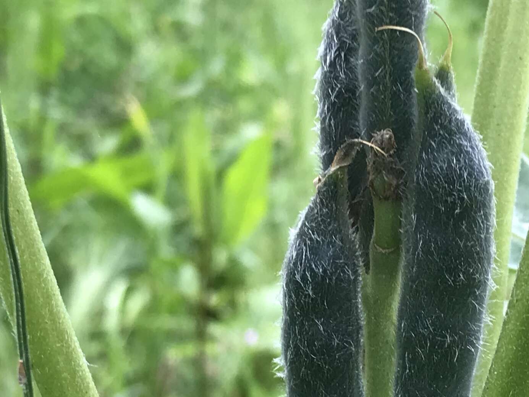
the narrow leaf at 97,179 real width: 10 mm
the brown dried calyx at 384,167 depth (from camera): 129 mm
the narrow leaf at 97,179 depth (from camera): 343 mm
